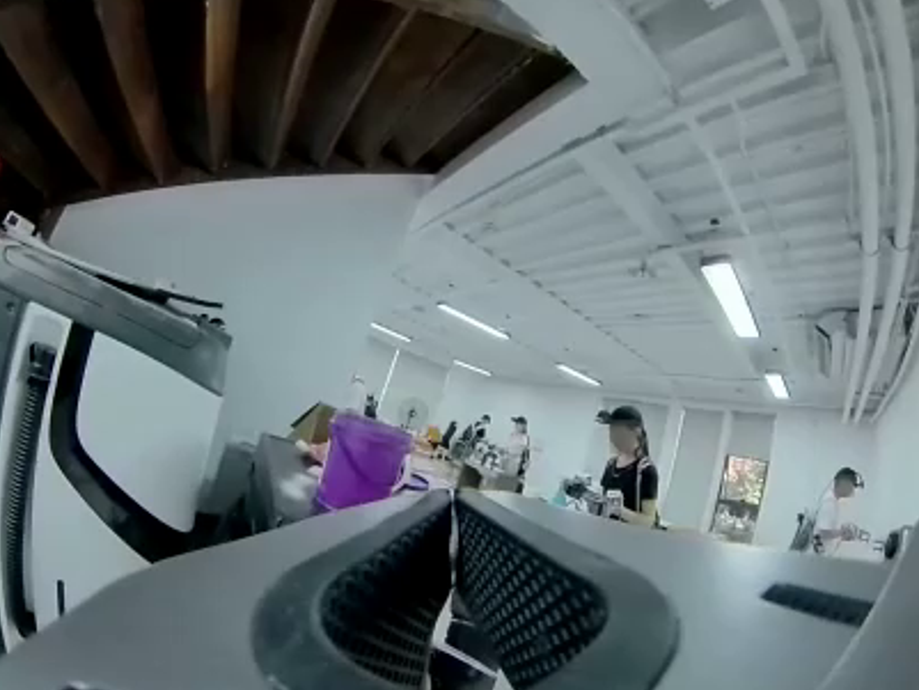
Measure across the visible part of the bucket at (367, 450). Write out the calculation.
True span ≈ 14.7 cm
Edge pixels: (326, 458), (405, 473)
Apparent span = sqrt((405 - 326)^2 + (473 - 458)^2) = 80 px
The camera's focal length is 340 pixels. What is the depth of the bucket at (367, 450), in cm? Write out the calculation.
Depth = focal length * true span / apparent span = 340 * 14.7 / 80 = 62.5 cm
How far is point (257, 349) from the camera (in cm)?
165.5
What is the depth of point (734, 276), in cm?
168.7
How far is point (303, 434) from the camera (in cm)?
132.0
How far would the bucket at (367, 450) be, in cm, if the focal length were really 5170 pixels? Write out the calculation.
Depth = focal length * true span / apparent span = 5170 * 14.7 / 80 = 950.0 cm
